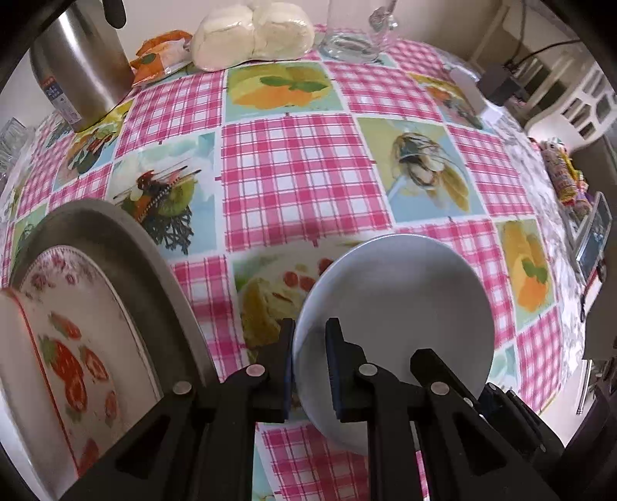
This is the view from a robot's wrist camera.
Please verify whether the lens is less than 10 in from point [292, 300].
yes
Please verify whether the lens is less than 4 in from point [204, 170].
no
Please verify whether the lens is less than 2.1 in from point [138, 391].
no
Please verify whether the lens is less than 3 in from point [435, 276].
no
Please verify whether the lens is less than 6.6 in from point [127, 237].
yes
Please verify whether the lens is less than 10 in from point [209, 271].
yes
